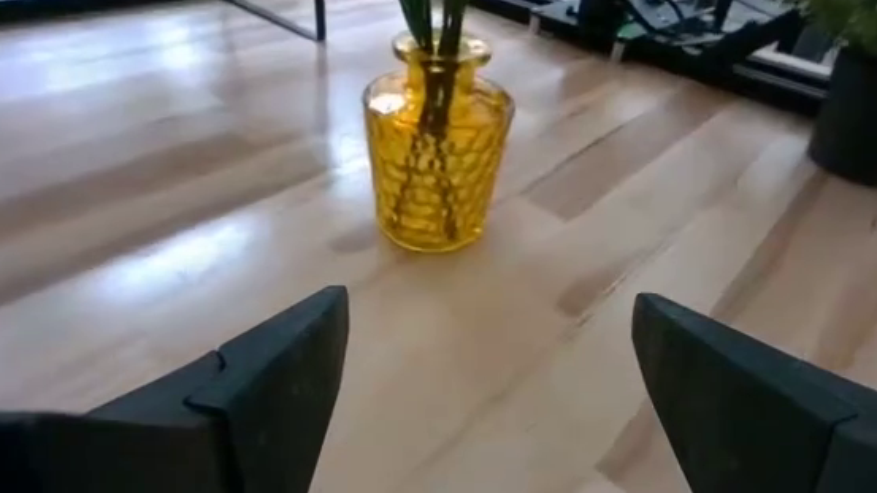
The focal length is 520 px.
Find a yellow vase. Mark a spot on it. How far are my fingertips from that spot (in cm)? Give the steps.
Where the fingertips would meet: at (500, 317), depth ≈ 11.0 cm
Yellow vase: at (436, 110), depth ≈ 23.3 cm
Forward = object depth − fingertip depth = 23.3 − 11.0 = 12.3 cm
Right of the fingertips ≈ -1.7 cm
Down from the fingertips ≈ -7.2 cm
Straight-line distance = √(forward² + right² + down²) = √(12.3² + (-1.7)² + (-7.2)²) = 14.4 cm
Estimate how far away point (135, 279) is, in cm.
24.1
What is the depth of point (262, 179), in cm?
31.5
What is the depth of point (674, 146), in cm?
40.2
